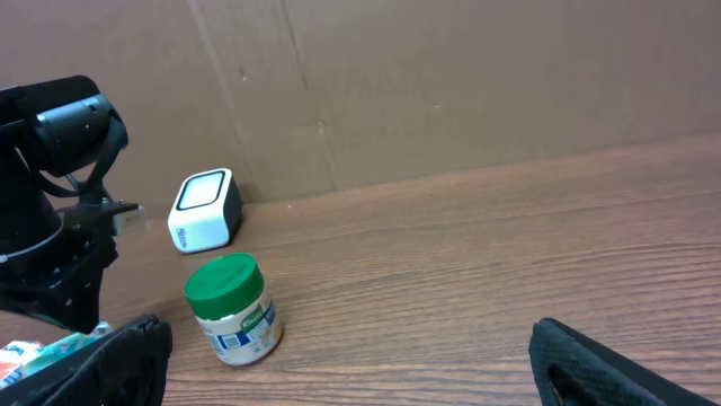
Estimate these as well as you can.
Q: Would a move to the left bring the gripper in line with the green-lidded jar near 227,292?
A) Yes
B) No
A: A
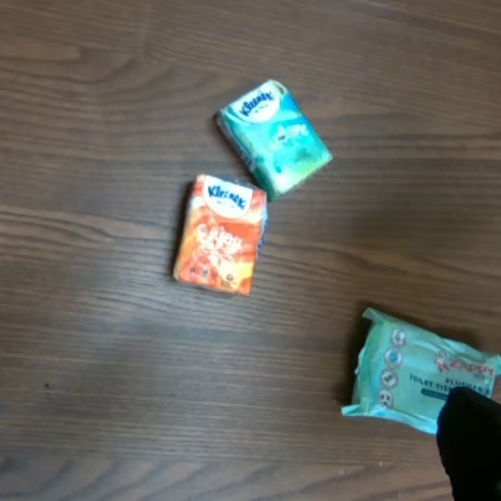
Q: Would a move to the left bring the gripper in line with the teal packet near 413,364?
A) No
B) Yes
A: A
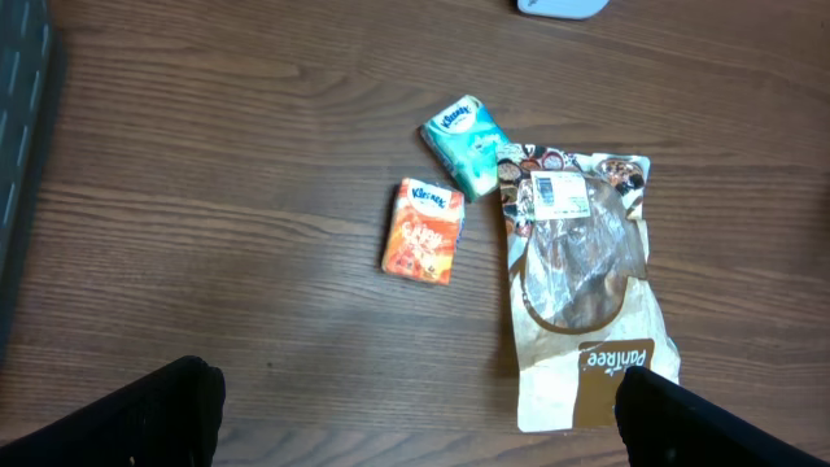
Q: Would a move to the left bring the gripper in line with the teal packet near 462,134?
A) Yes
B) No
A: B
